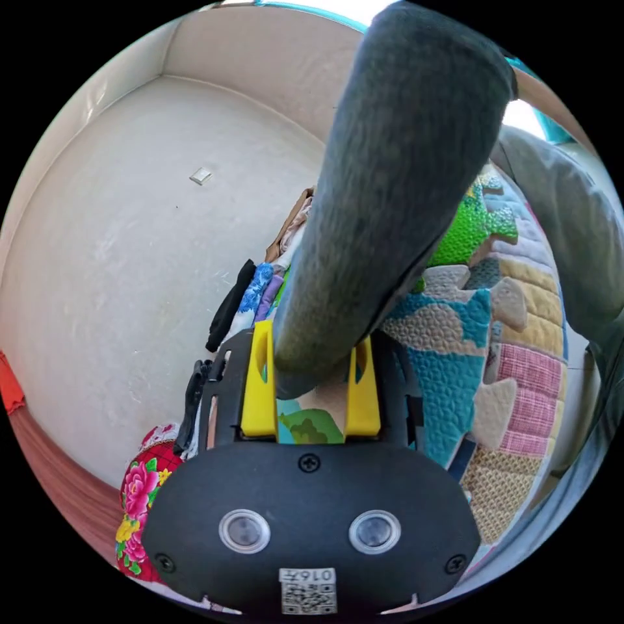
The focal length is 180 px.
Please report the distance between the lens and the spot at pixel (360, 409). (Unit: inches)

Roughly 2.7 in from the viewpoint.

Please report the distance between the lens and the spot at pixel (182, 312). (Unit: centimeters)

The depth is 95.9 cm.

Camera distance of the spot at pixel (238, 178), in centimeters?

I'd say 108.2 cm.

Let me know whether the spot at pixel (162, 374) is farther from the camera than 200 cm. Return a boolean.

False

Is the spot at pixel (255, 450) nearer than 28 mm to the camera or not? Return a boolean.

False

